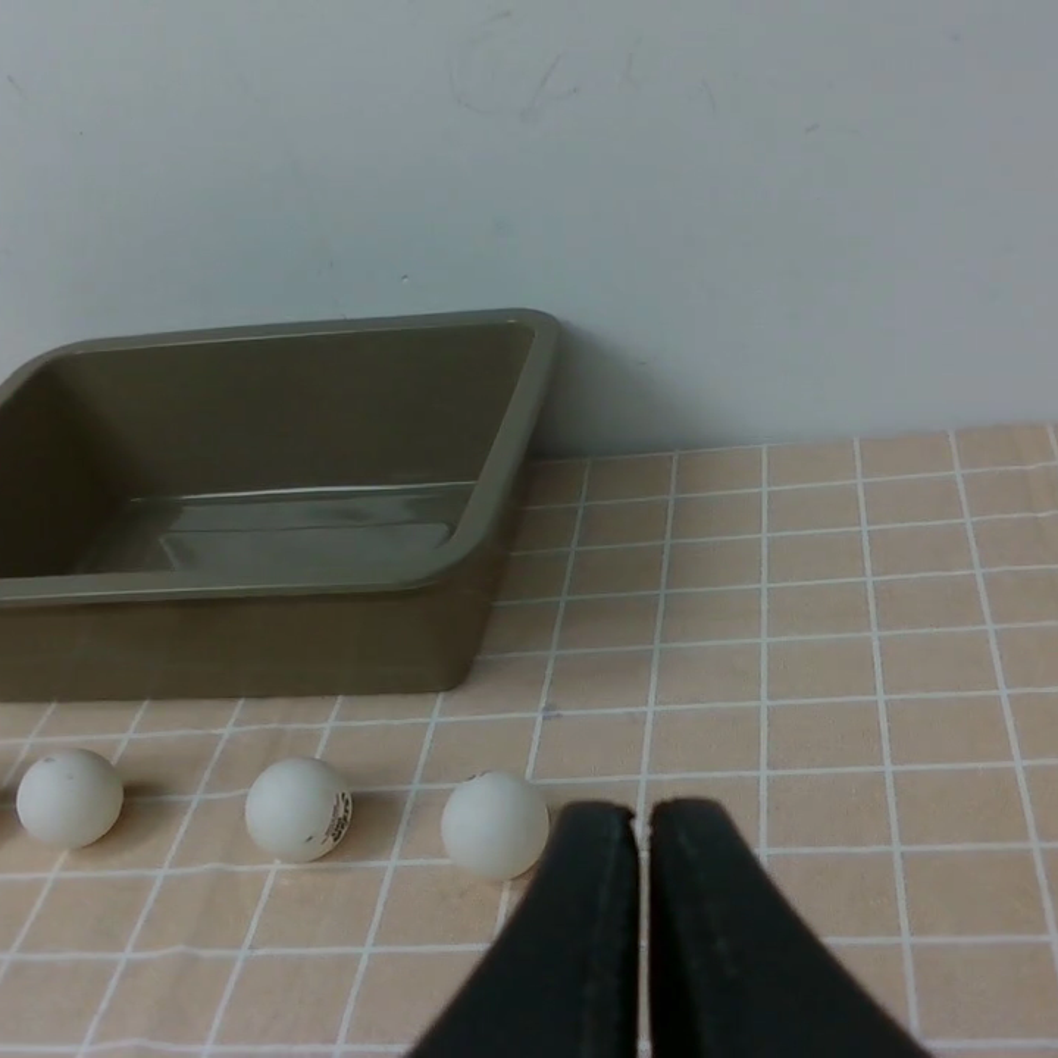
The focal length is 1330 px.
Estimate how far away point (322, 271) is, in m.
0.695
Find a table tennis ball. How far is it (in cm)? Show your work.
Pixel: (301, 791)
Edges: (260, 848), (336, 772)
Size in the image = sqrt((336 - 260)^2 + (848 - 772)^2) = 107 px
Physical size ≈ 3.9 cm
Depth = focal length * physical size / size in the image = 1330 * 3.9 / 107 = 48.5 cm
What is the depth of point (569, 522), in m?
0.683
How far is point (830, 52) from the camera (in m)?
0.589
